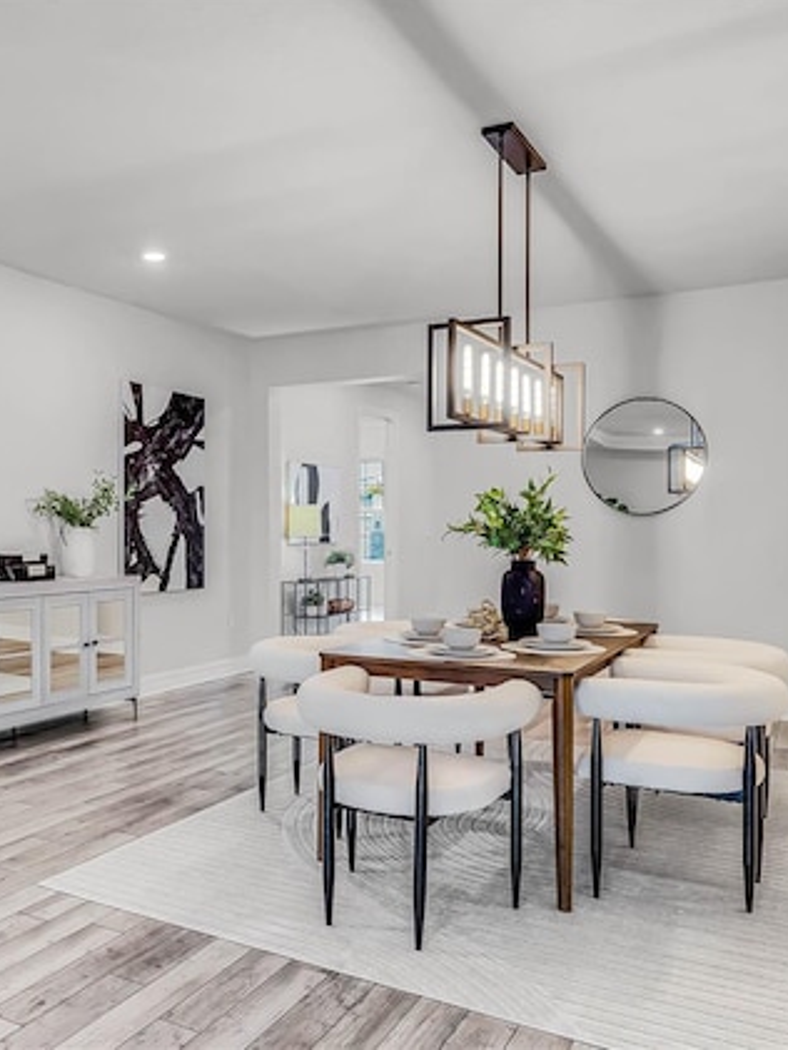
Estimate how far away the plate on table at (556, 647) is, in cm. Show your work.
Endpoints: (506, 644), (606, 649)
Real size: about 34.3 cm
Size in pixels = sqrt((606 - 506)^2 + (649 - 644)^2) = 100 px
Focal length: about 960 px
Distance = focal length * real size / size in pixels = 960 * 34.3 / 100 = 329.3 cm
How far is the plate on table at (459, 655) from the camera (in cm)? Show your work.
Endpoints: (421, 653), (512, 653)
Real size: about 30.1 cm
Size in pixels = 512 - 421 = 91 px
Distance = focal length * real size / size in pixels = 960 * 30.1 / 91 = 317.5 cm
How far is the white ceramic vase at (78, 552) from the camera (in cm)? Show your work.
Endpoints: (78, 526), (78, 578)
Real size: about 28.8 cm
Size in pixels = 578 - 526 = 52 px
Distance = focal length * real size / size in pixels = 960 * 28.8 / 52 = 531.7 cm
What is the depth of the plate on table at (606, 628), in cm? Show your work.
Endpoints: (576, 631), (636, 631)
Real size: about 23.9 cm
Size in pixels = 636 - 576 = 60 px
Distance = focal length * real size / size in pixels = 960 * 23.9 / 60 = 382.4 cm
